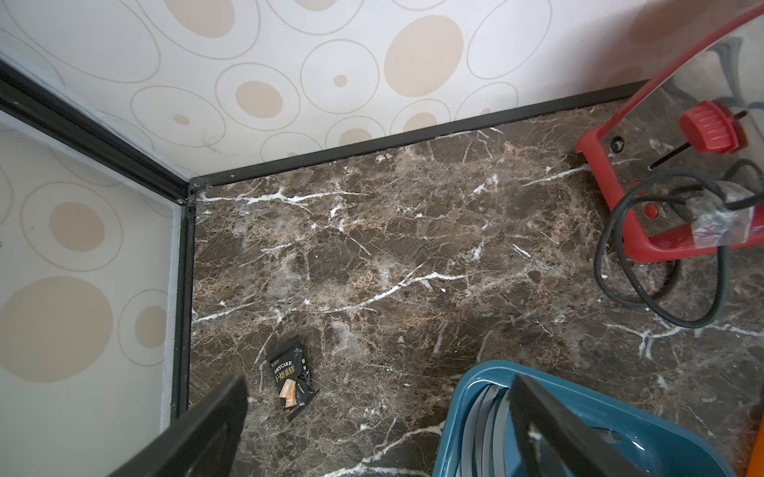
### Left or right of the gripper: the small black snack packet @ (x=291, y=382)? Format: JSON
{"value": "left"}

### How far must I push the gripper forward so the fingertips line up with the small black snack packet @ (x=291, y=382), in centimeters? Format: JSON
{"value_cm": 15.4}

